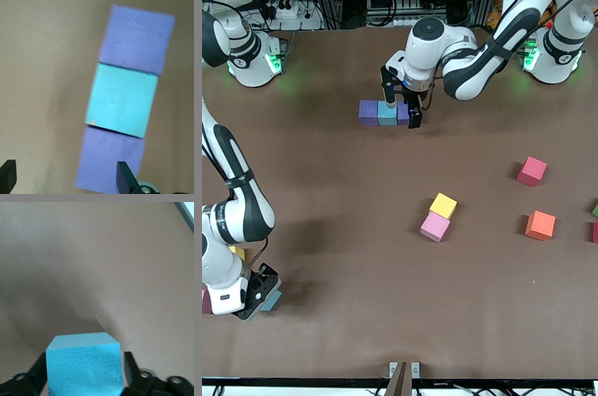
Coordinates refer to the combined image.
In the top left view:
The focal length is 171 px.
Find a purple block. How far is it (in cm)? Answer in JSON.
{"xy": [111, 164], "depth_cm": 16.5}
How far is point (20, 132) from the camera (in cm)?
22.5
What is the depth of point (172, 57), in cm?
22.4
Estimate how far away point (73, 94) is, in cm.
22.4
